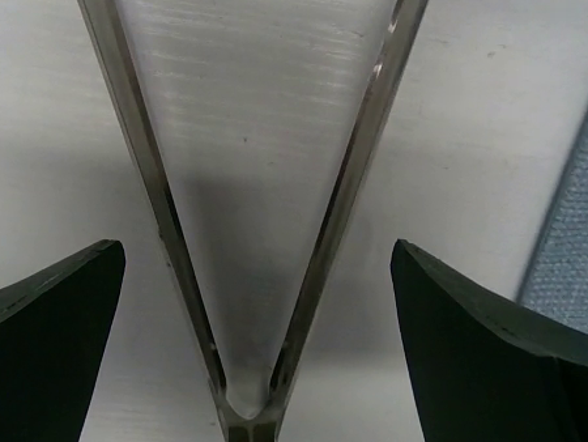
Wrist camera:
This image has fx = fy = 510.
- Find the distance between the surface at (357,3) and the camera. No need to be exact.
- Around 14 centimetres.
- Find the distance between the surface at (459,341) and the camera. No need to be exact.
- Around 10 centimetres.
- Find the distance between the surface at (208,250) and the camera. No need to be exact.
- Around 17 centimetres.
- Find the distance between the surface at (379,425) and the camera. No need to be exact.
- Around 22 centimetres.
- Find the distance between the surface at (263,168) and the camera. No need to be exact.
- Around 16 centimetres.
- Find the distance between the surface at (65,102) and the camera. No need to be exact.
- Around 15 centimetres.
